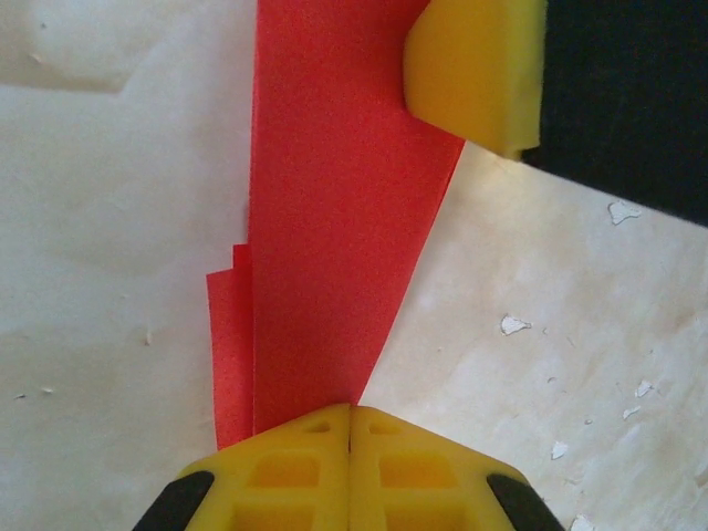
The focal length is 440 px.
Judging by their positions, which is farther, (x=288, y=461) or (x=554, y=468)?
(x=554, y=468)

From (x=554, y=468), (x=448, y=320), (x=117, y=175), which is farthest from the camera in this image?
(x=554, y=468)

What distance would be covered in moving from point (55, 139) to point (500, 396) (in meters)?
0.118

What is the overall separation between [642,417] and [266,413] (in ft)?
0.506

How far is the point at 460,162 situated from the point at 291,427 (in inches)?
2.66

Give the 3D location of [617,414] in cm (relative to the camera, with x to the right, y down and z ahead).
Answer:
(9.8, 5.2, 15.5)

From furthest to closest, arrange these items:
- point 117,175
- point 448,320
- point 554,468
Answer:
point 554,468, point 448,320, point 117,175

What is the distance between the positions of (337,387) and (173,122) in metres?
0.059

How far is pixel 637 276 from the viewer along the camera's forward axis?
0.472ft

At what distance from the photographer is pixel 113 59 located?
65 millimetres

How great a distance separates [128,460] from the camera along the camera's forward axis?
0.077 meters

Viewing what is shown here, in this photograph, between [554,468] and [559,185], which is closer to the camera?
[559,185]

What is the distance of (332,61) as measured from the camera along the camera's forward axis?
2.99 inches

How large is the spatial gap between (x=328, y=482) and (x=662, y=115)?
0.206ft

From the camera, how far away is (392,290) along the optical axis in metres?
0.093

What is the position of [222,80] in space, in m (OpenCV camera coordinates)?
(-0.021, -0.032, 0.072)

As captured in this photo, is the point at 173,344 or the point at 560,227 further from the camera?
the point at 560,227

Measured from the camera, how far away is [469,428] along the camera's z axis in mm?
118

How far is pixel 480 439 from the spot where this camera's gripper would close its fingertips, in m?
0.048

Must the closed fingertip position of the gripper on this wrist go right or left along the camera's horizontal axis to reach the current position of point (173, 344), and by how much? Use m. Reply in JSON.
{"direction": "left", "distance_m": 0.032}

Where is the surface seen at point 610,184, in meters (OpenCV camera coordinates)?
(0.033, -0.011, 0.054)

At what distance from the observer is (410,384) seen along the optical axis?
10.5 centimetres

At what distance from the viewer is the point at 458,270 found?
0.105m

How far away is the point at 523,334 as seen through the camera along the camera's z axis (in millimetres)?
122

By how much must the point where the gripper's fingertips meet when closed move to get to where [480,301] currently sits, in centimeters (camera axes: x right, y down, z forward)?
(3.3, -2.6, 1.7)

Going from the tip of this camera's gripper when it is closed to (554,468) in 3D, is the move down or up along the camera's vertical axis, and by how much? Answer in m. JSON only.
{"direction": "down", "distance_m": 0.032}
